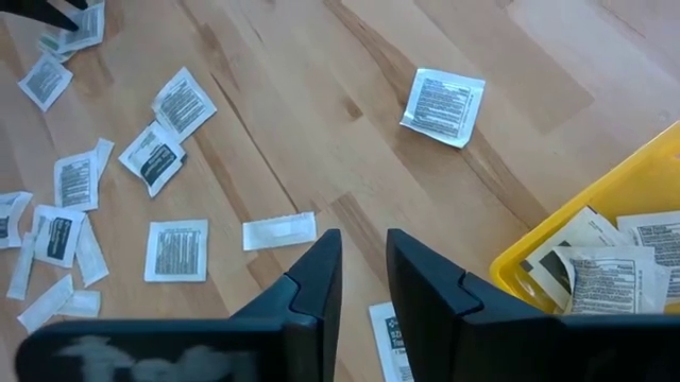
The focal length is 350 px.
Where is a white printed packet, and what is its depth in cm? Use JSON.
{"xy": [177, 238], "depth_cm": 29.0}
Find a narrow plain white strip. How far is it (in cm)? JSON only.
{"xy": [50, 301], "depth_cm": 30.8}
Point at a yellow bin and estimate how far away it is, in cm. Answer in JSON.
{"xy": [639, 189], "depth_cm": 21.4}
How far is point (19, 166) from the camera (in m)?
0.350
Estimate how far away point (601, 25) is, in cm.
24.4
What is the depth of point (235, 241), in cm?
27.8
